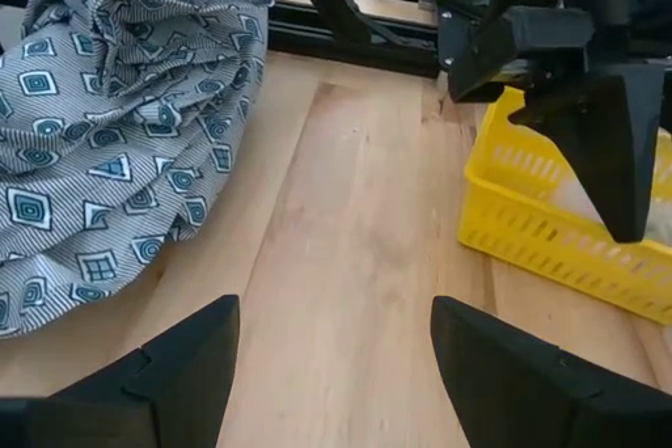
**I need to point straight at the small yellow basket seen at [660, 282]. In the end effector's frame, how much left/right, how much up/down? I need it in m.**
0.173 metres right / 0.041 metres down.

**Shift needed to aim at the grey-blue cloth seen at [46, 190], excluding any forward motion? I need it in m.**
0.123 metres left / 0.011 metres up.

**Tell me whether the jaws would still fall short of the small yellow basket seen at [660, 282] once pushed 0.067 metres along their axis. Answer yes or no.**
Yes.

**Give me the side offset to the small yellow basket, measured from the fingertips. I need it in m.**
0.173 metres right.

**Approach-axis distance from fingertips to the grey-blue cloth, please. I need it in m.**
0.084 metres.

